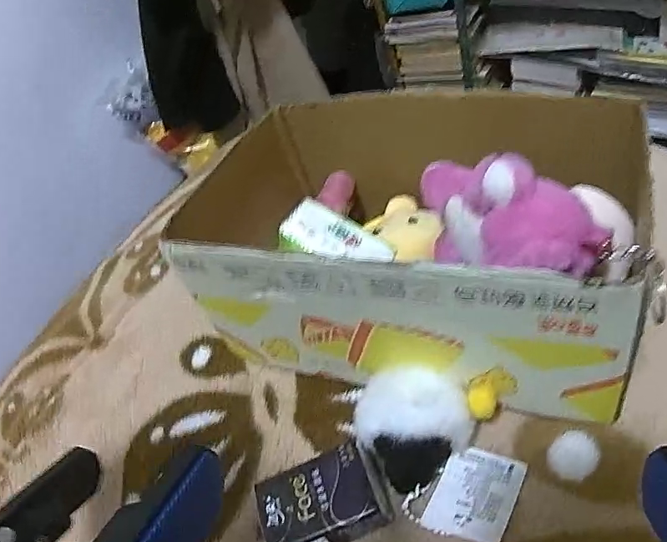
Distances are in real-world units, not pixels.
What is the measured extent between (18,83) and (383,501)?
4.077 ft

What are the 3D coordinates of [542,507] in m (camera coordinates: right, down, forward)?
(0.099, 0.116, 0.218)

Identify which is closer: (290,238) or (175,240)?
(290,238)

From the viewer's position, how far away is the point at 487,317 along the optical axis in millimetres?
205

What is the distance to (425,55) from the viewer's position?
3.409 ft

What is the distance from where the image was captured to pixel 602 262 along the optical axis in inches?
6.85

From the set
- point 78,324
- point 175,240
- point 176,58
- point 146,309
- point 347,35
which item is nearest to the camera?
point 175,240

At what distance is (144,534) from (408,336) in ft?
0.582

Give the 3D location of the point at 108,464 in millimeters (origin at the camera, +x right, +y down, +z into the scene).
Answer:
(-168, 134, 329)

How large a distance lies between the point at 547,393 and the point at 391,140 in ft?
0.638

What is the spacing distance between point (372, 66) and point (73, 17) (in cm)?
77.8

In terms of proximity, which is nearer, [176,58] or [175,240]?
[175,240]

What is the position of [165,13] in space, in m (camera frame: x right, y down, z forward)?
(-0.384, -0.550, 0.979)

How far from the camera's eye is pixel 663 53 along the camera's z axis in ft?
2.670

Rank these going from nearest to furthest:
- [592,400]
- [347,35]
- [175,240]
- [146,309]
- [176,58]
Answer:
1. [592,400]
2. [175,240]
3. [146,309]
4. [176,58]
5. [347,35]

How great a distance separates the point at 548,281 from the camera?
6.89 inches

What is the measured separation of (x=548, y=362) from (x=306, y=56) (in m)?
1.044

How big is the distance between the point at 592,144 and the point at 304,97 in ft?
3.252

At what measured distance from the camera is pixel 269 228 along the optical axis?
14.43 inches

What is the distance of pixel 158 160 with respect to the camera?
53.95 inches

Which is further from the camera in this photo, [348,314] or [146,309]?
[146,309]

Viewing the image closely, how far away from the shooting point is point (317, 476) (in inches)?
9.95

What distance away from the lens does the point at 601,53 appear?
0.879m
